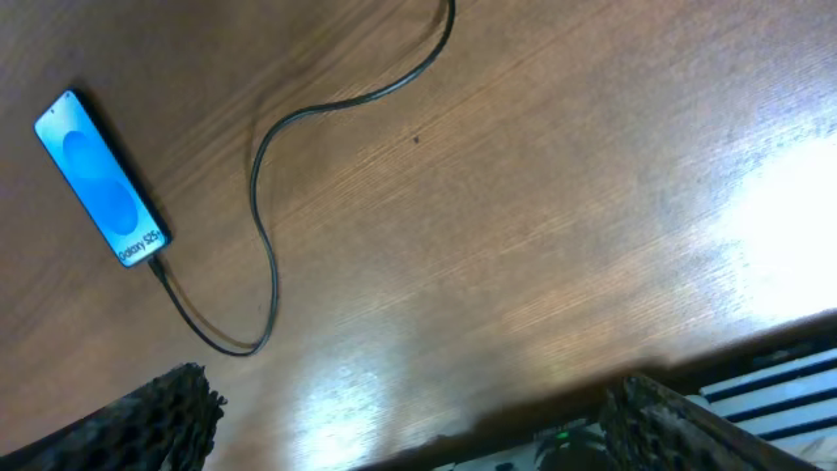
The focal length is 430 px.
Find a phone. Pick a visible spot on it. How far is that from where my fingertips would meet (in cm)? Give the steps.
Where the fingertips would meet: at (413, 390), depth ≈ 9.5 cm
Phone: at (126, 217), depth ≈ 39.9 cm
Forward = object depth − fingertip depth = 39.9 − 9.5 = 30.4 cm
Right of the fingertips ≈ -27.3 cm
Down from the fingertips ≈ -5.0 cm
Distance = √(forward² + right² + down²) = √(30.4² + (-27.3)² + (-5.0)²) = 41.2 cm
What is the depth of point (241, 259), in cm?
38.4
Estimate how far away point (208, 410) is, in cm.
9.4
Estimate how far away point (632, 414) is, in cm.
8.8
